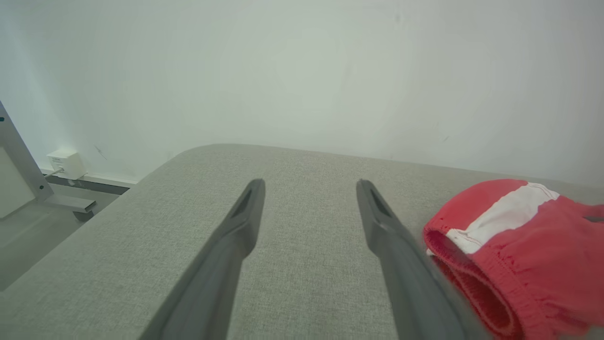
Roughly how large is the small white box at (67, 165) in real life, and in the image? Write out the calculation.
Physical span ≈ 11.7 cm
Opposite edges: (60, 148), (73, 179)
Span in pixels = √((73 - 60)² + (179 - 148)²) = 34 px
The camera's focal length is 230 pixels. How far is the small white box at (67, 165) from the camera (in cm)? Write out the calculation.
Distance = focal length × physical span / span in pixels = 230 × 11.7 / 34 = 79.1 cm
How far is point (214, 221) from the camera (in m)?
0.27
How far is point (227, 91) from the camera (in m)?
0.59
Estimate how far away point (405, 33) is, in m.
0.48
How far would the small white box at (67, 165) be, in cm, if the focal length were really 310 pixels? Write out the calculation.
Distance = focal length × physical span / span in pixels = 310 × 11.7 / 34 = 106.7 cm
